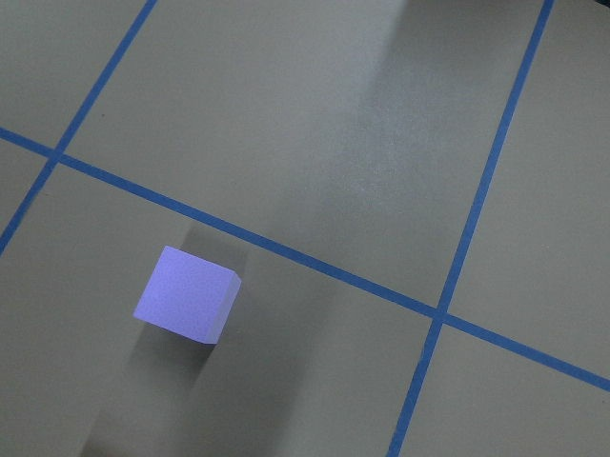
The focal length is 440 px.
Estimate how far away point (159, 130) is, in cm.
44.3
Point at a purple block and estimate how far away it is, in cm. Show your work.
Location: (186, 295)
Endpoints: (173, 332), (203, 259)
Size in the image = √((203 - 173)² + (332 - 259)²) = 79 px
Actual size ≈ 6.1 cm
Distance = focal length × actual size / size in the image = 440 × 6.1 / 79 = 34.0 cm
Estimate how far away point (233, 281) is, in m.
0.36
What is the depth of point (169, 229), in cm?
41.9
